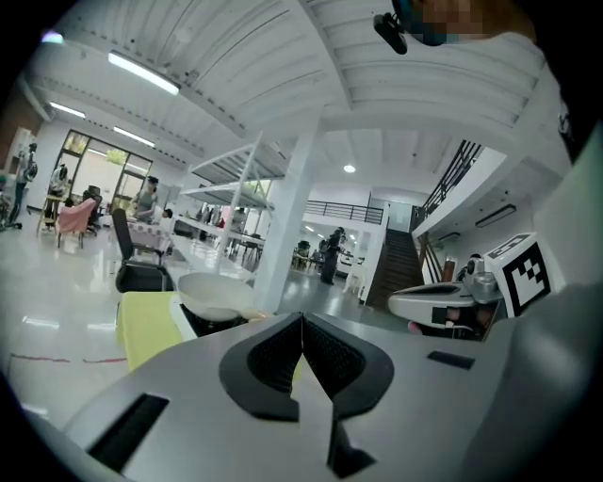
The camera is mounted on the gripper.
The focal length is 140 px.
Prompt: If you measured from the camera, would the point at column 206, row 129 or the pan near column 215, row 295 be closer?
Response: It's the pan near column 215, row 295.

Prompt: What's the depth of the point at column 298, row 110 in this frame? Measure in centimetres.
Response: I'd say 159.2 centimetres.

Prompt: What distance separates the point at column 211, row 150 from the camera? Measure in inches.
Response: 120.5 inches.

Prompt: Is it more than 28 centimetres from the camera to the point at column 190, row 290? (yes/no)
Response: yes

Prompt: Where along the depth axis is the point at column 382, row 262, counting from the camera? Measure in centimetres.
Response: Roughly 262.5 centimetres from the viewpoint.

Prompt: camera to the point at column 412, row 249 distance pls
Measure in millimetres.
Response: Somewhere near 4199 millimetres.

